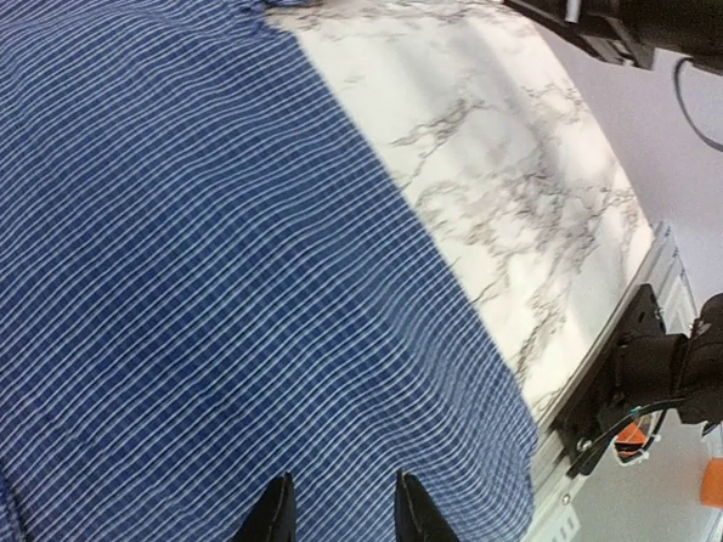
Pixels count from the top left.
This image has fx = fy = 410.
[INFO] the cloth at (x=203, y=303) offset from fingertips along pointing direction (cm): 10
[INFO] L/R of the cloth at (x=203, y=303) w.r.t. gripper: left
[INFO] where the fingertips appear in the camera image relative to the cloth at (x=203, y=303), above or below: below
